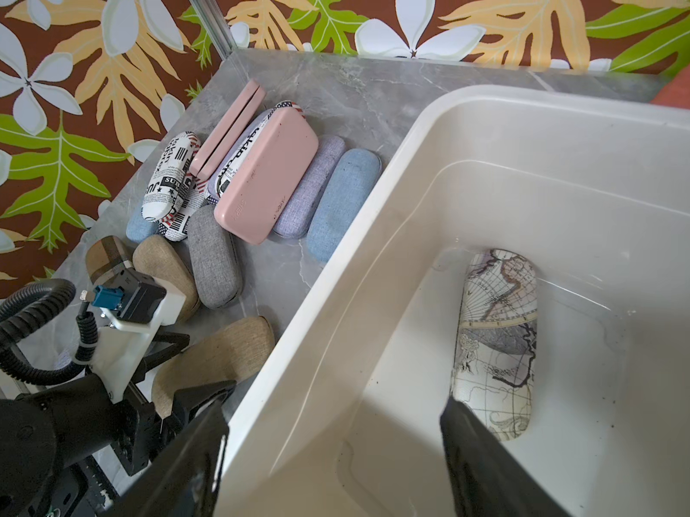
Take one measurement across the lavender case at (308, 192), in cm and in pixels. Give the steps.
True size ≈ 15.9 cm
Edge pixels: (285, 238), (338, 136)
Size in pixels = √((338 − 285)² + (238 − 136)²) = 115 px
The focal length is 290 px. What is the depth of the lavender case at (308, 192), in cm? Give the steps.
Distance = focal length × true size ÷ size in pixels = 290 × 15.9 ÷ 115 = 40.1 cm
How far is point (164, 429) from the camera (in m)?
0.243
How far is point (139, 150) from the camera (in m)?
0.647
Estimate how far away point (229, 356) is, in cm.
33.9
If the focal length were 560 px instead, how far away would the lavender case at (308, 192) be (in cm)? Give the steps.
Distance = focal length × true size ÷ size in pixels = 560 × 15.9 ÷ 115 = 77.4 cm
